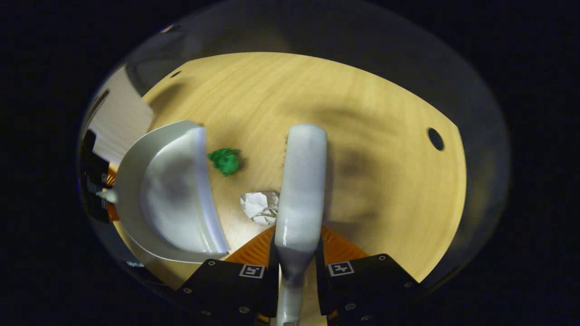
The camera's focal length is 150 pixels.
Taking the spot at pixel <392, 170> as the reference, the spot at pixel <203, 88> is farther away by 81 mm.
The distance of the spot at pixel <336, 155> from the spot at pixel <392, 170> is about 94 mm.
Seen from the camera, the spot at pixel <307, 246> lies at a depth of 102 mm.
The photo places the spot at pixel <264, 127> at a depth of 208 mm.
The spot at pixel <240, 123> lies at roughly 212 mm from the camera.
